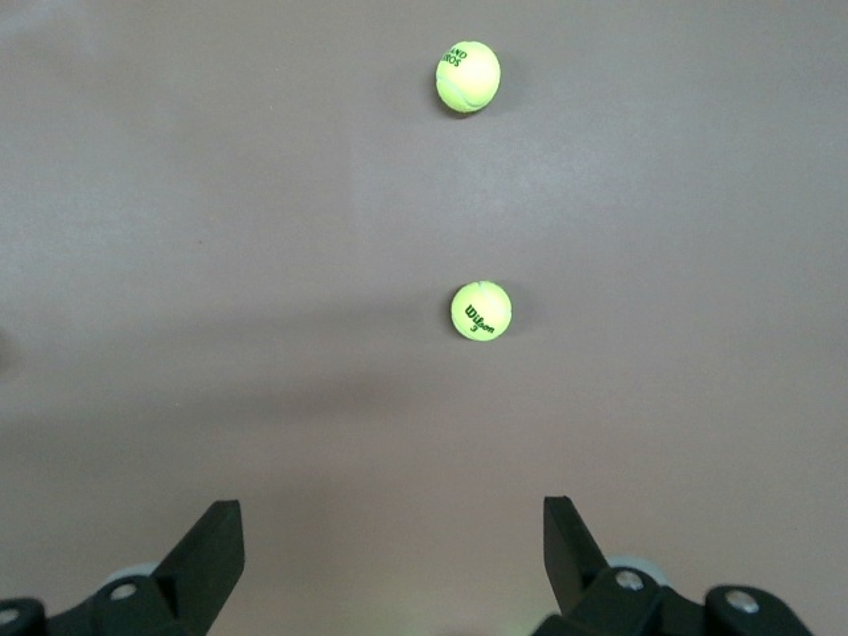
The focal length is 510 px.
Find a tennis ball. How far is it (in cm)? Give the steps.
Position in the image: (469, 69)
Edge pixels: (436, 76), (498, 76)
Apparent size = 498 - 436 = 62 px
Real size ≈ 6.4 cm
Depth = focal length · real size / apparent size = 510 · 6.4 / 62 = 52.6 cm
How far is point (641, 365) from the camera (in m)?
0.631
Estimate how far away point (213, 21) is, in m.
0.565
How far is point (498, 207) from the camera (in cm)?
59.9
